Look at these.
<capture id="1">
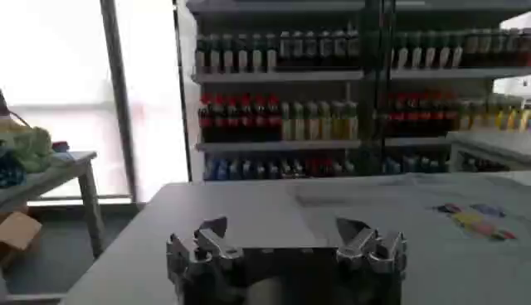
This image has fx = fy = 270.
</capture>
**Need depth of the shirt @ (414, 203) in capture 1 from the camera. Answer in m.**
Its depth is about 0.59m.

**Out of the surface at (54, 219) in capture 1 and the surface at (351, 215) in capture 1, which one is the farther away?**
The surface at (54, 219) in capture 1 is farther.

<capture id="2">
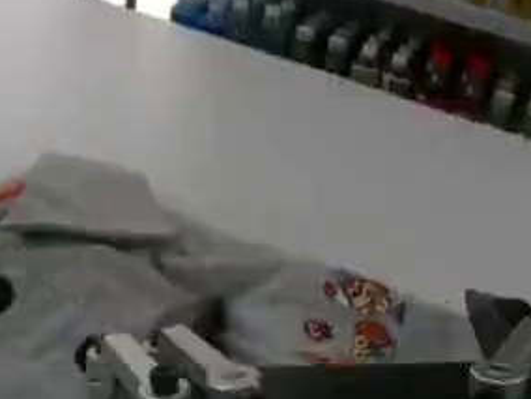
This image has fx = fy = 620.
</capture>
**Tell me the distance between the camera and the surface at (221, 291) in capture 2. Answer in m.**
That's 0.28m.

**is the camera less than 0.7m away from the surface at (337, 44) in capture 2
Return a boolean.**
False

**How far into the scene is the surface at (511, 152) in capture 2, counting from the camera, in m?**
0.44m from the camera.

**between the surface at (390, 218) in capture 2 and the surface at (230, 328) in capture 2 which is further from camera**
That would be the surface at (390, 218) in capture 2.

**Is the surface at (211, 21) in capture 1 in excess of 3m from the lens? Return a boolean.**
False

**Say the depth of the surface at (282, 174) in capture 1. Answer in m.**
It's roughly 1.51m from the lens.

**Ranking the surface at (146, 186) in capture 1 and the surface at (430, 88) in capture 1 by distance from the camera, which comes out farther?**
The surface at (146, 186) in capture 1, I'd say.

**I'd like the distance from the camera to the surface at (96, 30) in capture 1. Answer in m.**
Its depth is about 1.88m.

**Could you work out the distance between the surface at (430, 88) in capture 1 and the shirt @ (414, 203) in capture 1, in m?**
It comes to 1.48m.

